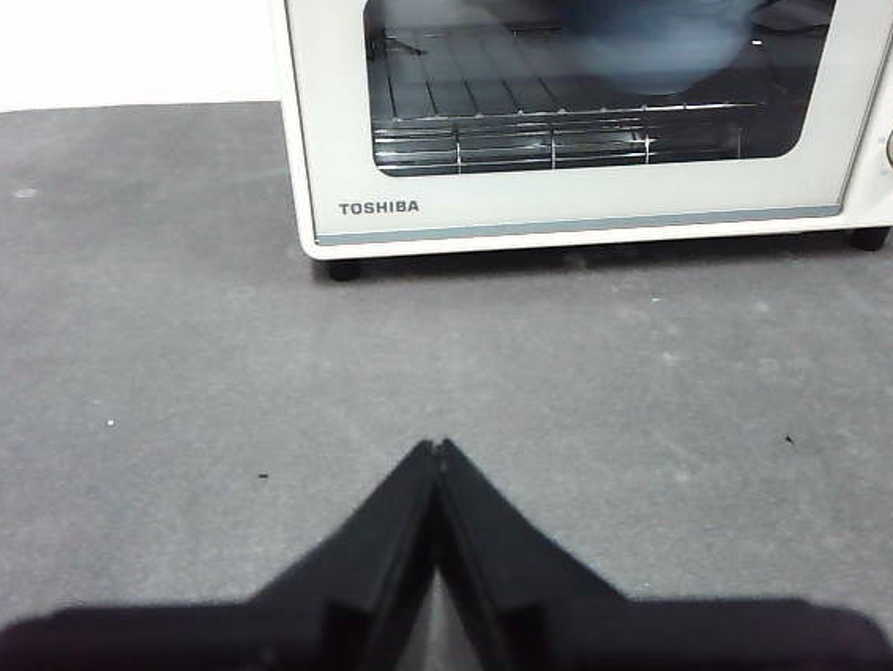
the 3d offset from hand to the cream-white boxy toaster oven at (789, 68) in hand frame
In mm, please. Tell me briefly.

Should be 167 millimetres to the right, 62 millimetres up and 257 millimetres forward.

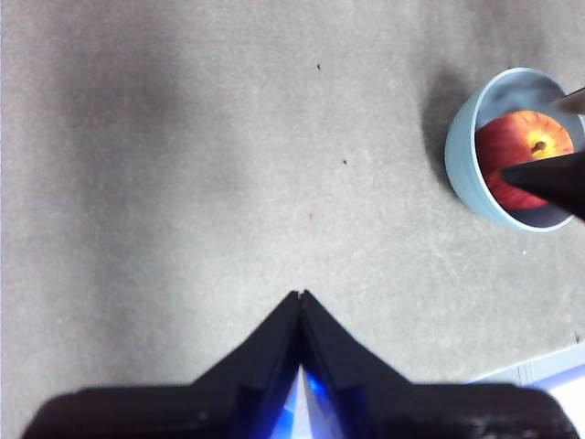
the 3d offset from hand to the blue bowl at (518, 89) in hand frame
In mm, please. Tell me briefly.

Should be 168 millimetres to the right, 53 millimetres up and 232 millimetres forward.

